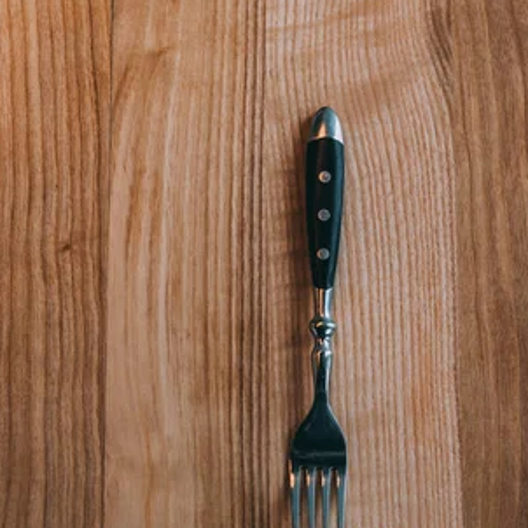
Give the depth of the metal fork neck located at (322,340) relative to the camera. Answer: Around 57.6 cm.
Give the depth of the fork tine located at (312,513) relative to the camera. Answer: Around 56.6 cm.
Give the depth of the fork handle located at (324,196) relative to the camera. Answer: Around 58.3 cm.
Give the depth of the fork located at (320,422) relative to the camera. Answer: Around 57.2 cm.
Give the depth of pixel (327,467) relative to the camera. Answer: Around 57.0 cm.
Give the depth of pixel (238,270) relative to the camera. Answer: Around 59.3 cm.
